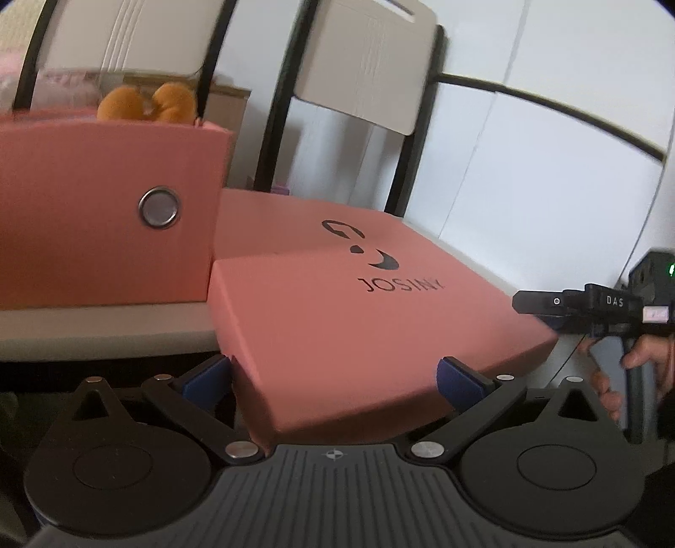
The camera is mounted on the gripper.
Operator: how far is it the orange plush toy at pixel x=176, y=104 to point x=238, y=261
In m, please.
Robot: 0.160
Operator: Between the pink drawer box at pixel x=105, y=219 and point x=442, y=63, how far is it, in m?
Robot: 0.752
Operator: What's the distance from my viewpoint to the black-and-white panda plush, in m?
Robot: Not visible.
Operator: Point to the flat pink JOSINY box, then give the depth in m.
Robot: x=337, y=320, 0.177m
